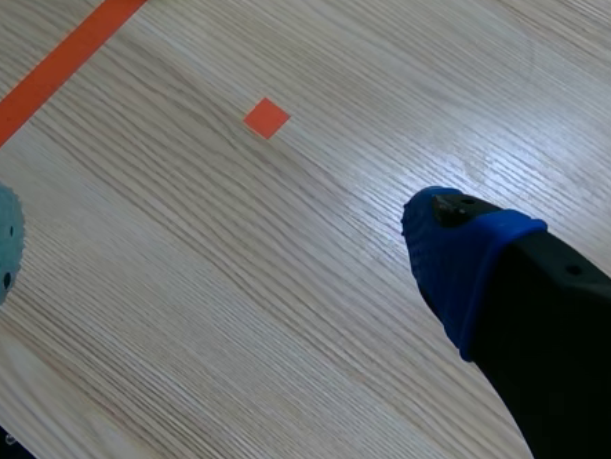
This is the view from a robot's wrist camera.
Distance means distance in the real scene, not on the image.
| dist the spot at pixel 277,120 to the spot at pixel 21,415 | 205 millimetres. |
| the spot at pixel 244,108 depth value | 312 millimetres. |
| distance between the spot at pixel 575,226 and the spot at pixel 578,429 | 266 millimetres. |
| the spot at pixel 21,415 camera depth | 258 millimetres. |
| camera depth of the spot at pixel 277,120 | 312 millimetres. |
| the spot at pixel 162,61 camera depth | 313 millimetres. |
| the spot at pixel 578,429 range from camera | 81 millimetres. |
